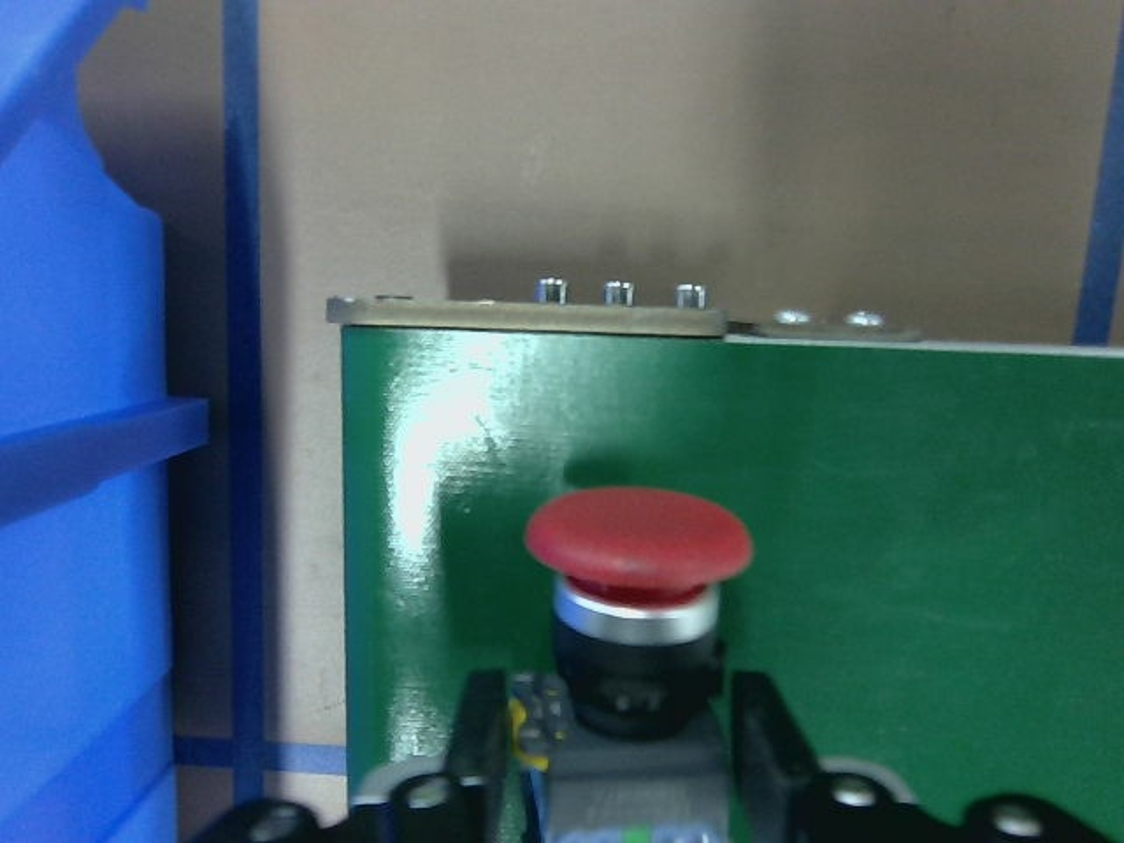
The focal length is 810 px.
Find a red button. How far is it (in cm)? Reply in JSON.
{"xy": [626, 543], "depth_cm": 13.9}
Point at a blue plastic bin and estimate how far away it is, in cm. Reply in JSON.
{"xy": [92, 425], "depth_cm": 18.2}
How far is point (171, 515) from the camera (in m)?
0.247
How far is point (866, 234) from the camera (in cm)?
22.6
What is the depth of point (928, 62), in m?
0.218
